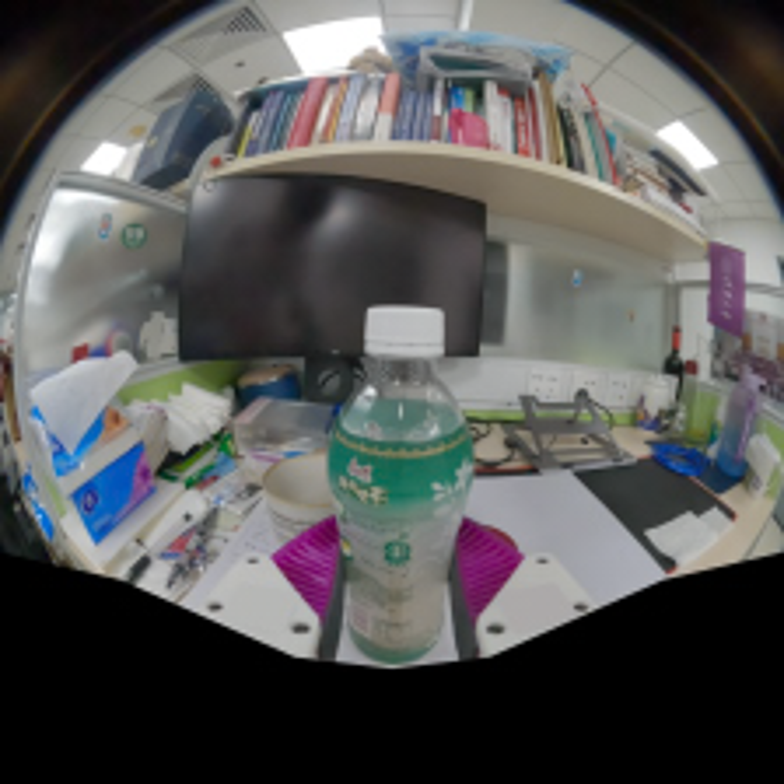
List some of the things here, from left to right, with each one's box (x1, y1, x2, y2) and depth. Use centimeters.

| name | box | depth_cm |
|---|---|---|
| black monitor | [178, 175, 486, 360] | 44.0 |
| clear plastic box | [231, 399, 336, 455] | 43.6 |

